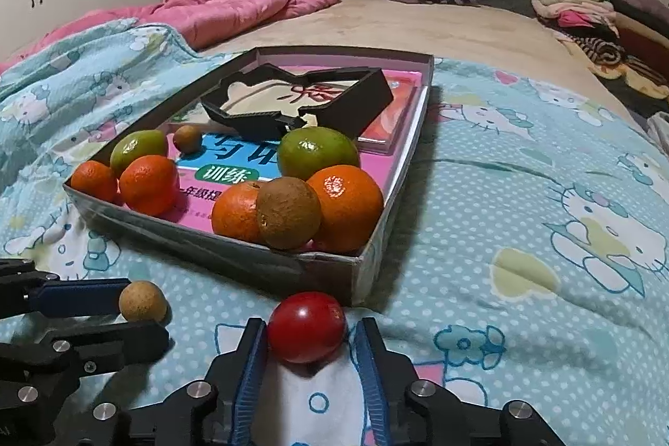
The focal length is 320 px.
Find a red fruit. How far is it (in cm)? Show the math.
Pixel: (306, 327)
Opposite edges: (268, 333), (346, 324)
Apparent span = sqrt((346 - 268)**2 + (333 - 324)**2) = 79 px
Real span ~ 2.9 cm
Depth = focal length * real span / apparent span = 320 * 2.9 / 79 = 11.7 cm
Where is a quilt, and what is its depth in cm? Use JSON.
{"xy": [530, 305], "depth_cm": 11.5}
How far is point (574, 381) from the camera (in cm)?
9.2
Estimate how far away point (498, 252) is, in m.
0.14
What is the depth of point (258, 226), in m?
0.12
